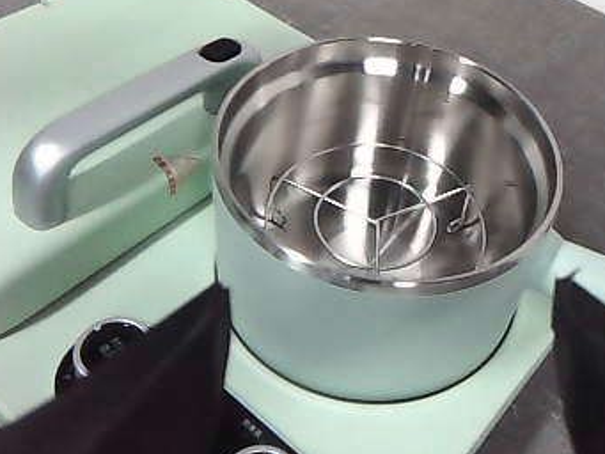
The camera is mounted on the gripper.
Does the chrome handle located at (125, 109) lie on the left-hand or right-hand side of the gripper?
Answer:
Looks like left.
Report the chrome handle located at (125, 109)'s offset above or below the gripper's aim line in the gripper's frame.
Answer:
Move the gripper 59 millimeters down.
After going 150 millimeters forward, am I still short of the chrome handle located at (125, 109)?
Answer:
Yes.
